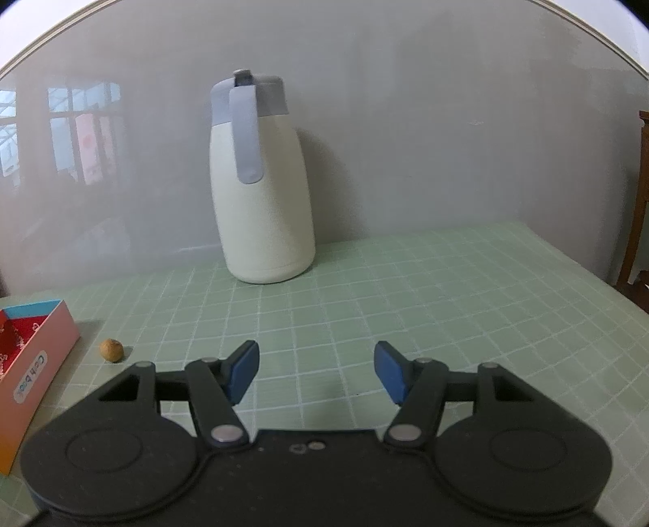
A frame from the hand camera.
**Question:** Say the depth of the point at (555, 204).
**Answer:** 528 mm

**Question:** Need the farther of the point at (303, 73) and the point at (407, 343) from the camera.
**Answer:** The point at (303, 73)

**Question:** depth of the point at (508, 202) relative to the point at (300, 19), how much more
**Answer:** 167 mm

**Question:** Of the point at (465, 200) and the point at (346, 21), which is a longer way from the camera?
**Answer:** The point at (465, 200)

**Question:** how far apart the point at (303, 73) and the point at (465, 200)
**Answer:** 366 mm

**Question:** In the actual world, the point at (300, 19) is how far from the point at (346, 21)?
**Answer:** 73 mm

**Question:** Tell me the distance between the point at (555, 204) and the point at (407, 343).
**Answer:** 581 mm

